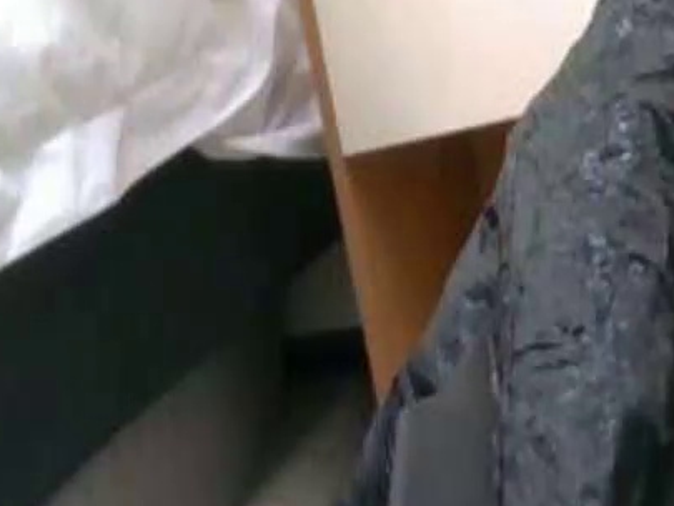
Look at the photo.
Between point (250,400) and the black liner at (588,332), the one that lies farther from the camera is point (250,400).
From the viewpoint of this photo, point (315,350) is 112 cm away.
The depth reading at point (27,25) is 46 cm.
